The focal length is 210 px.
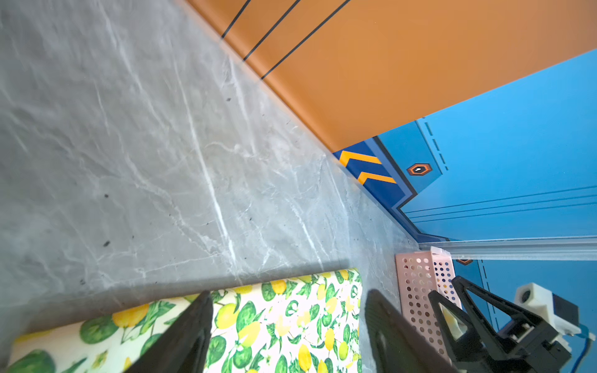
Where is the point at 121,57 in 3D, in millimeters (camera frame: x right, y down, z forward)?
(-144, -99, 176)

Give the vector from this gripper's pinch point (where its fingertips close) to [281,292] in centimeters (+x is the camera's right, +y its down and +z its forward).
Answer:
(-1.2, 6.0, 13.2)

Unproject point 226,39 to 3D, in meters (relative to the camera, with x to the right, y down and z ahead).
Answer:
(-0.091, -0.184, 0.287)

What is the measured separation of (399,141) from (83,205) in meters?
0.43

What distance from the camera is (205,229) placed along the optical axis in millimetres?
198

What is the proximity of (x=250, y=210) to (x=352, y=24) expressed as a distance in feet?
0.78

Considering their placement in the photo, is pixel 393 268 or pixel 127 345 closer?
pixel 127 345

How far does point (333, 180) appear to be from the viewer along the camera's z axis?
1.268 ft

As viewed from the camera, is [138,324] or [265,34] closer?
[138,324]

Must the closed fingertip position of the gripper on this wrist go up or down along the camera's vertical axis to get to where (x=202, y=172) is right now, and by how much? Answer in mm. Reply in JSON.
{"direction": "up", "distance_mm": 61}

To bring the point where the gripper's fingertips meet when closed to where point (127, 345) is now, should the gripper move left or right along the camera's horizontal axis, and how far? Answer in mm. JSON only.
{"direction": "left", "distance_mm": 105}

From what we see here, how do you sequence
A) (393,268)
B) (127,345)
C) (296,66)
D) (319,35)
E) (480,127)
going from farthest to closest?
(393,268) > (480,127) > (296,66) > (319,35) > (127,345)

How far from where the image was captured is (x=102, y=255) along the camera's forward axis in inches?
5.64

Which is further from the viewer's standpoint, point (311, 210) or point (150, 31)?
point (311, 210)

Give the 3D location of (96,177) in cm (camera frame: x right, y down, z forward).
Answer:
(-14.0, -0.4, 14.9)

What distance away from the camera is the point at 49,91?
0.14 metres

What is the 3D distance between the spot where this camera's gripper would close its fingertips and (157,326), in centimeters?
11.8

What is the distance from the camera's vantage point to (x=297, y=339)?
0.793ft

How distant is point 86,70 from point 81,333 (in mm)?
168

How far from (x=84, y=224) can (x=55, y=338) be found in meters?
0.06

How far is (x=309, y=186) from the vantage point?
1.081 ft

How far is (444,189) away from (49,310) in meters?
0.61

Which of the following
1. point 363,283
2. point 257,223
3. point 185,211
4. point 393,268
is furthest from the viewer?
point 393,268

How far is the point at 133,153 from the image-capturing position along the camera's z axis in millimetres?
168

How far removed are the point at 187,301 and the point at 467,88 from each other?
0.40m

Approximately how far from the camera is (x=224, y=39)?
0.29 m

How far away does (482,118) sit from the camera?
315 mm
